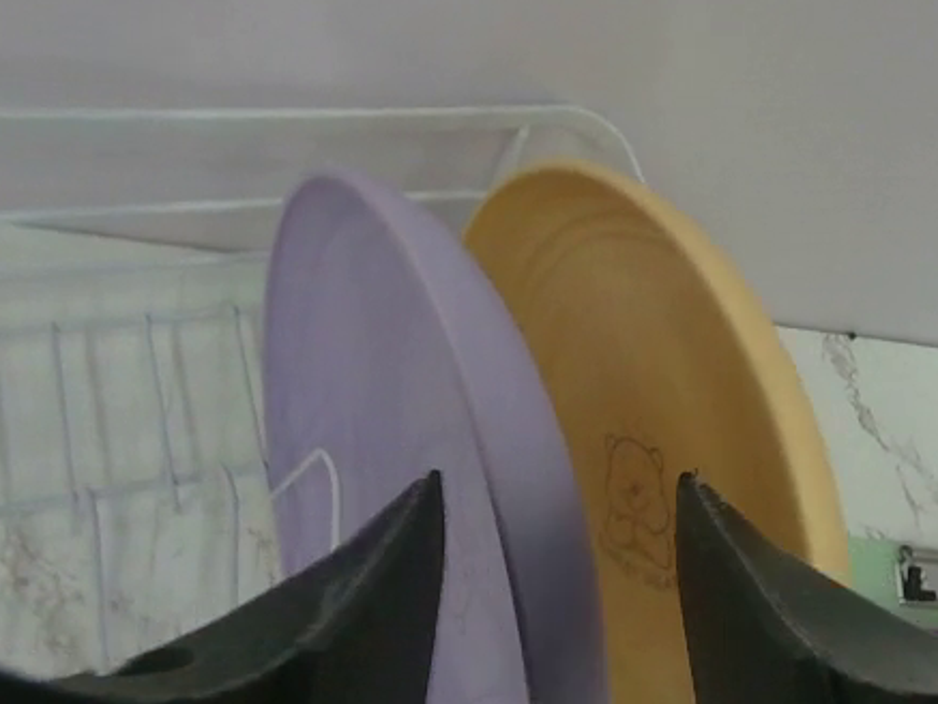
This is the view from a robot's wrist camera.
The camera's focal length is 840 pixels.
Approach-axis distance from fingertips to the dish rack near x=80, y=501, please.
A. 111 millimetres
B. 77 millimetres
B. 77 millimetres
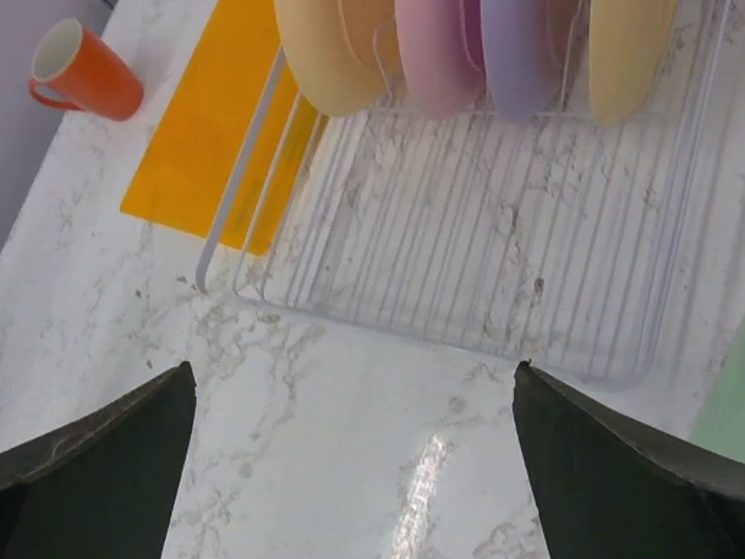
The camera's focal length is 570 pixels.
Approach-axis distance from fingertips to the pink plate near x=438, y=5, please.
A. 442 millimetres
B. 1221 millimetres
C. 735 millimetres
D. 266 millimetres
D. 266 millimetres
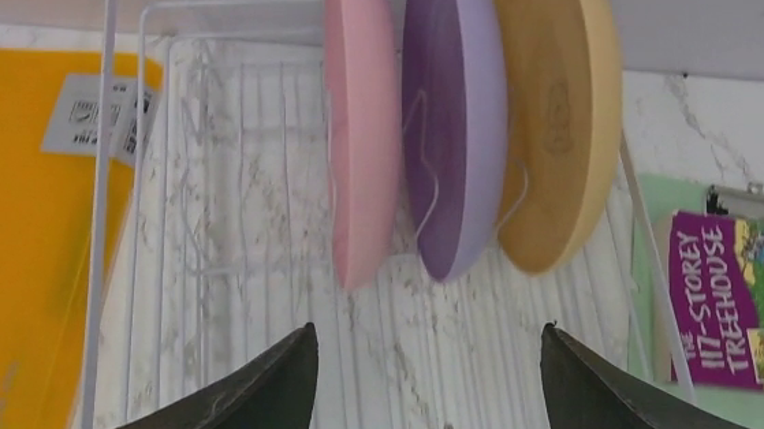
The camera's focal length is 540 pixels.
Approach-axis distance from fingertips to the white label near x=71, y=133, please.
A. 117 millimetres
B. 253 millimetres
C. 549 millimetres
B. 253 millimetres
